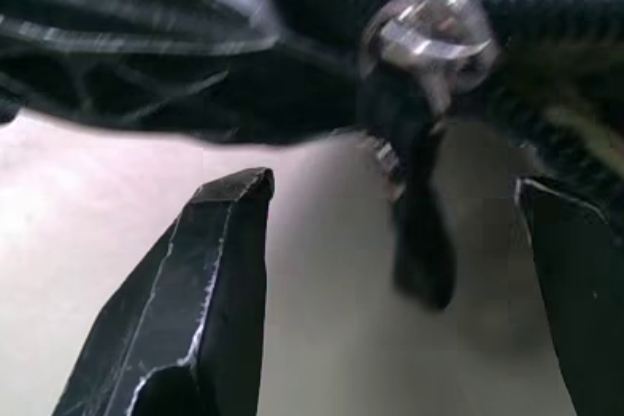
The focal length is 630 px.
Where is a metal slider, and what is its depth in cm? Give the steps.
Position in the image: (431, 30)
Edges: (380, 10), (489, 72)
Size in pixels = sqrt((489 - 380)^2 + (72 - 10)^2) = 125 px
True size: about 1.6 cm
Distance from the camera = focal length * true size / size in pixels = 630 * 1.6 / 125 = 8.1 cm
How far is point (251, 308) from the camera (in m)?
0.08
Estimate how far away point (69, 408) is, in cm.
5.7
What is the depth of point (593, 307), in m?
0.08
